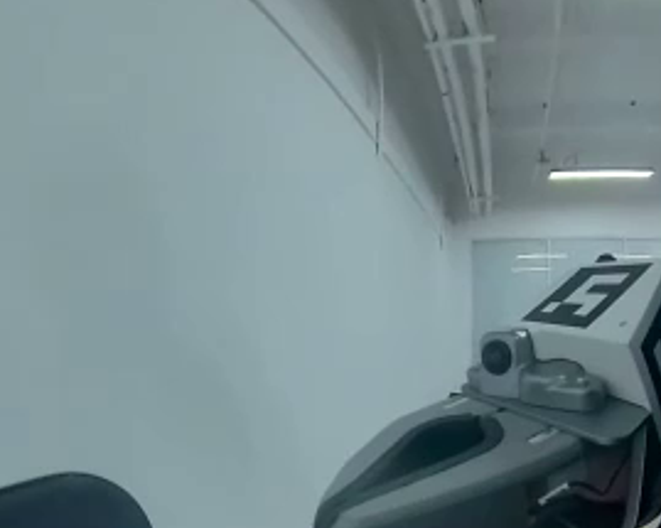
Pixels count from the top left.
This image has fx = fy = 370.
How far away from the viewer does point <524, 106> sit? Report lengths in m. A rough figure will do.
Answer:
3.8
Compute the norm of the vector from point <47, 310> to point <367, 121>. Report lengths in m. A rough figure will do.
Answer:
1.7
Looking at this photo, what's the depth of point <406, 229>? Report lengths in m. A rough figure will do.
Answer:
2.5
